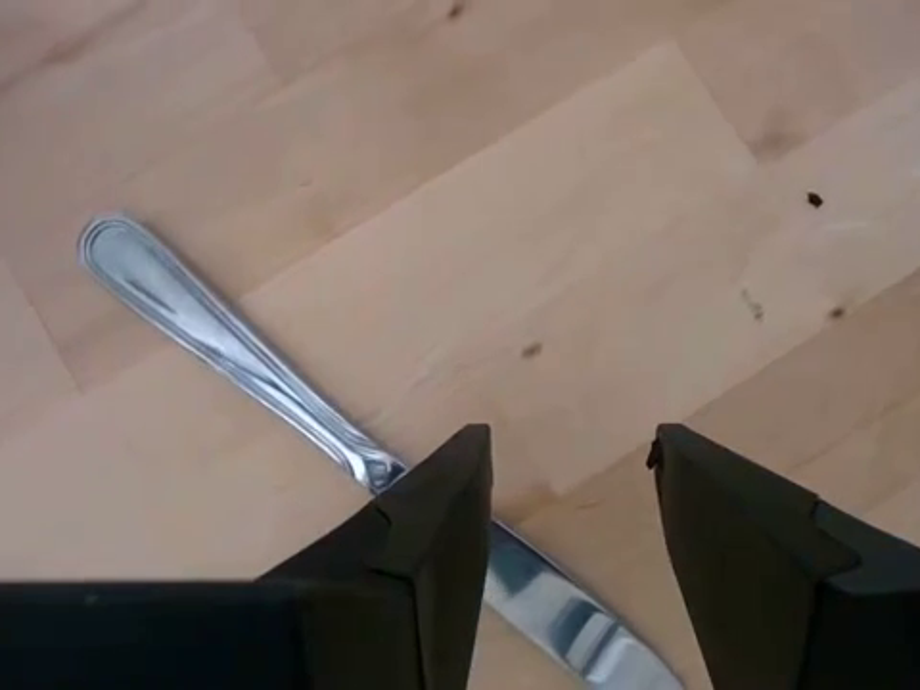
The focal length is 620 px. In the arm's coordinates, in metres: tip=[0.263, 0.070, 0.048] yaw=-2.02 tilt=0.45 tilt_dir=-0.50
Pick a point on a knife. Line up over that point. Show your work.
Knife: at (545, 604)
Going straight down, the gripper lands at: (551, 443)
Gap right in the picture ≈ -0.002 m
Gap up in the picture ≈ -0.042 m
Picture right, in the arm's axes = (cos(yaw), sin(yaw)) = (cos(-2.02), sin(-2.02)) = (-0.434, -0.901)
Picture up, in the arm's axes = (-sin(yaw), cos(yaw)) = (0.901, -0.434)
Move = gap right * picture right + gap up * picture up = -0.002 * (-0.434, -0.901) + (-0.042) * (0.901, -0.434) = (-0.037, 0.020) m
Target = tip + move = (0.263, 0.070) + (-0.037, 0.020) = (0.226, 0.090) m
Distance to move = sqrt((-0.037)^2 + 0.020^2) = 0.042 m
Already lined up (within 0.02 m)? 0.042 >= 0.02, so no
